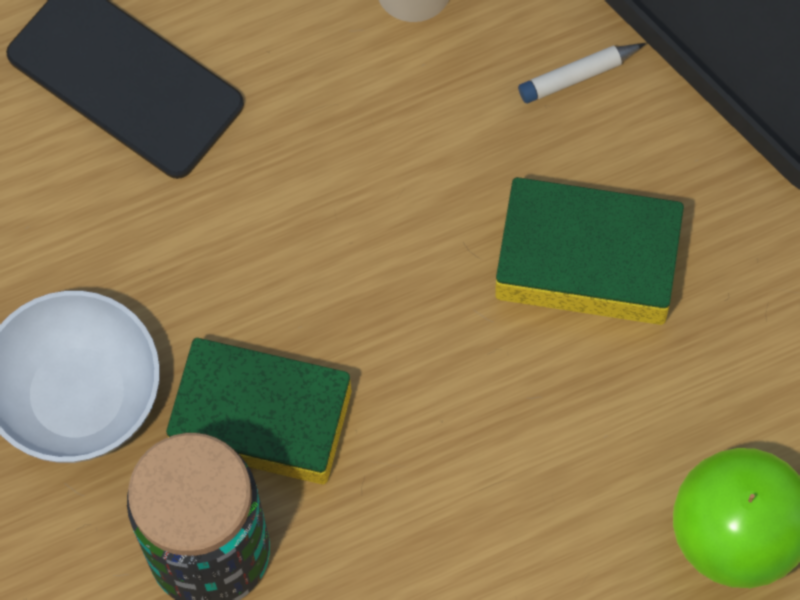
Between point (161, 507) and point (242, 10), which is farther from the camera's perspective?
point (242, 10)

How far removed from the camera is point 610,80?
66.62 inches

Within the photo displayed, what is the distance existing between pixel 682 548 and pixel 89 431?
37.1 cm

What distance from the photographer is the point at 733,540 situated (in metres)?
1.514

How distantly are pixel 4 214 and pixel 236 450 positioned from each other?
0.230 m

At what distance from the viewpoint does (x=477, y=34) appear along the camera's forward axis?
1705mm

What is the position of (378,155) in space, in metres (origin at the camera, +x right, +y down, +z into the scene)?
(-0.014, -0.093, 1.677)

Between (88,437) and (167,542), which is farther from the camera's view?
(88,437)

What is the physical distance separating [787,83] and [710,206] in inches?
3.90

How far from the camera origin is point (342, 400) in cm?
158.8

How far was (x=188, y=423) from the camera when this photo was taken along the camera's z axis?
1584 millimetres

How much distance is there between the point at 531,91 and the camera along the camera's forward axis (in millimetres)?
1676

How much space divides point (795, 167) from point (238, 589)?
43.8cm

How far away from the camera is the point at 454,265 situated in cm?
165.0

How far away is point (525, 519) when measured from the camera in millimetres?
1593

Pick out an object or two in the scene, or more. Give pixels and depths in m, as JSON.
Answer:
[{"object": "jar", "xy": [198, 518], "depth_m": 1.457}, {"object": "marker", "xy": [576, 72], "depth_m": 1.680}]

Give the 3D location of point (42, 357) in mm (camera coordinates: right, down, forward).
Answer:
(-223, 36, 1628)

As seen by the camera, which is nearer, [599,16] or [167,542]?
[167,542]
